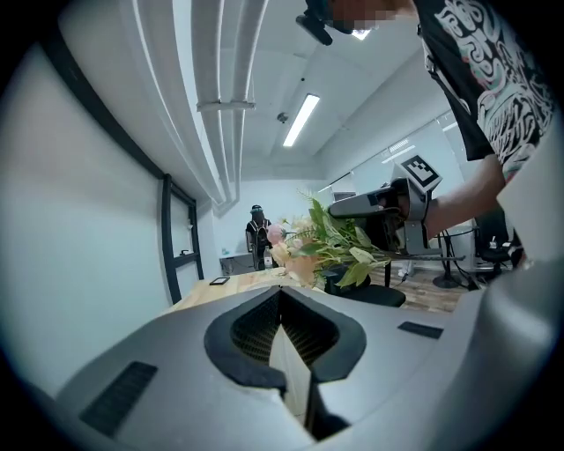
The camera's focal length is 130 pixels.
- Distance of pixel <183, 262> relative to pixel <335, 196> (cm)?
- The distance separating pixel <335, 196> and pixel <183, 262> is roughly 403.8 centimeters.
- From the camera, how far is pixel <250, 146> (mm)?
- The z-distance from the camera to pixel <250, 146> is 2969 millimeters.
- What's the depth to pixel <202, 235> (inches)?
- The z-distance from the camera to pixel <202, 235> is 74.5 inches.
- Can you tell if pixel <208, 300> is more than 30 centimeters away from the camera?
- Yes
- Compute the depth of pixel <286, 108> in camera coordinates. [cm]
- In camera coordinates, pixel <286, 108> has a depth of 202.6 centimeters.
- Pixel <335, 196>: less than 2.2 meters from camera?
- No
